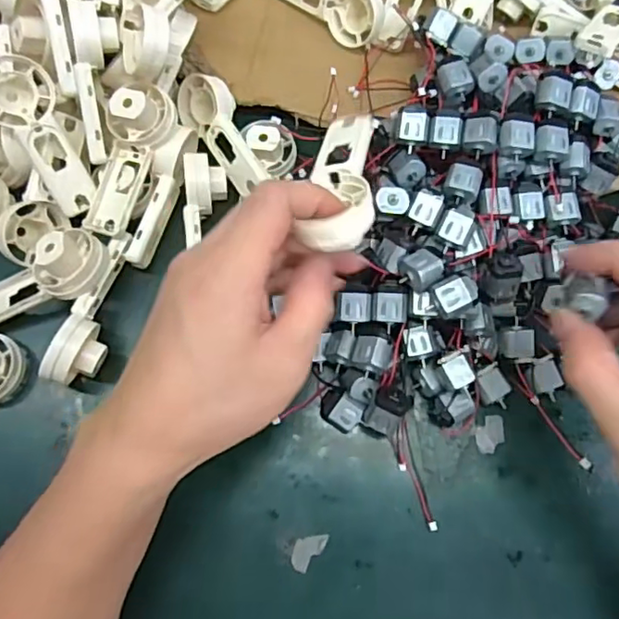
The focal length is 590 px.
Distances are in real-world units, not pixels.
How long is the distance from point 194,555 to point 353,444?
10.4 centimetres

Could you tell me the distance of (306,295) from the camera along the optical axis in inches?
10.24

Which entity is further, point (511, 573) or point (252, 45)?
point (252, 45)

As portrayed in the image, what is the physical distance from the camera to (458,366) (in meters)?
0.328

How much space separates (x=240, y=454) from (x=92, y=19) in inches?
10.24

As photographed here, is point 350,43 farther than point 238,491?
Yes

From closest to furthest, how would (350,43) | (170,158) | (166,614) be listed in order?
(166,614) < (170,158) < (350,43)

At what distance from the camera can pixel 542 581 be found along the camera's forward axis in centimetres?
33.2

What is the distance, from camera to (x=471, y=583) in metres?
0.331

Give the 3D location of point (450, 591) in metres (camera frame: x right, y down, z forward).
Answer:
(0.077, 0.153, 0.330)

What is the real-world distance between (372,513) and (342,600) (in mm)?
47

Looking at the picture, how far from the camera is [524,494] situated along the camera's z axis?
344mm

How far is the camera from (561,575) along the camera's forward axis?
13.08 inches

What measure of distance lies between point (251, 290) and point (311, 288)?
0.115 ft

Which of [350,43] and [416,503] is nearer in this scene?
[416,503]

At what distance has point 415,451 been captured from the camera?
348 mm

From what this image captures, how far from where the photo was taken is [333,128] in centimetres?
31.1

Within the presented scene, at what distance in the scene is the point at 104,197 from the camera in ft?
1.178

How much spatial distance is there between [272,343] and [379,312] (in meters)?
0.095

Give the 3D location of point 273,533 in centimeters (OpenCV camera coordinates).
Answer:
(-1.9, 12.2, 33.6)

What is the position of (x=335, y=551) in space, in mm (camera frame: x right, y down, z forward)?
(15, 133, 336)

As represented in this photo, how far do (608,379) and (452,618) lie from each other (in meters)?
0.168

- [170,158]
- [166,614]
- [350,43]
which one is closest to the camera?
[166,614]
